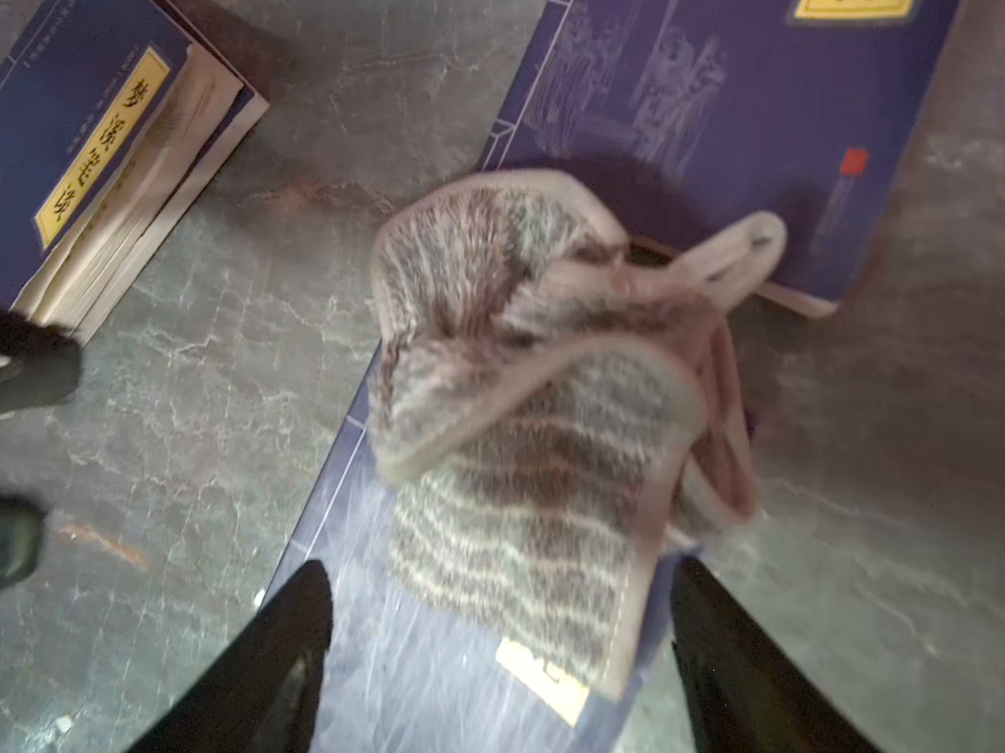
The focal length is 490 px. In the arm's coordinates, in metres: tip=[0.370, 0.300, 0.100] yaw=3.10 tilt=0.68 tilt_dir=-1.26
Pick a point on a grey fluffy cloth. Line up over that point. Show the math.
Grey fluffy cloth: at (561, 435)
Where the gripper would land: (542, 535)
Offset right in the image: about 0.007 m
Offset up in the image: about 0.026 m
Image right, in the arm's axes = (cos(yaw), sin(yaw)) = (cos(3.10), sin(3.10)) = (-0.999, 0.042)
Image up, in the arm's axes = (-sin(yaw), cos(yaw)) = (-0.042, -0.999)
Move = offset right * image right + offset up * image up = 0.007 * (-0.999, 0.042) + 0.026 * (-0.042, -0.999) = (-0.008, -0.026) m
Target = tip + move = (0.370, 0.300) + (-0.008, -0.026) = (0.362, 0.274) m
Distance to move = sqrt((-0.008)^2 + (-0.026)^2) = 0.027 m
Lined up to begin with (within 0.02 m)? 0.027 >= 0.02, so no
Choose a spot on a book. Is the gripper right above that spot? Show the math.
Book: at (735, 47)
Where the gripper would land: (542, 535)
Offset right in the image: about 0.063 m
Offset up in the image: about 0.146 m
Image right, in the arm's axes = (cos(yaw), sin(yaw)) = (cos(3.10), sin(3.10)) = (-0.999, 0.042)
Image up, in the arm's axes = (-sin(yaw), cos(yaw)) = (-0.042, -0.999)
Move = offset right * image right + offset up * image up = 0.063 * (-0.999, 0.042) + 0.146 * (-0.042, -0.999) = (-0.069, -0.143) m
Target = tip + move = (0.370, 0.300) + (-0.069, -0.143) = (0.301, 0.157) m
Distance to move = sqrt((-0.069)^2 + (-0.143)^2) = 0.159 m
Lined up (within 0.02 m)? 0.159 >= 0.02, so no
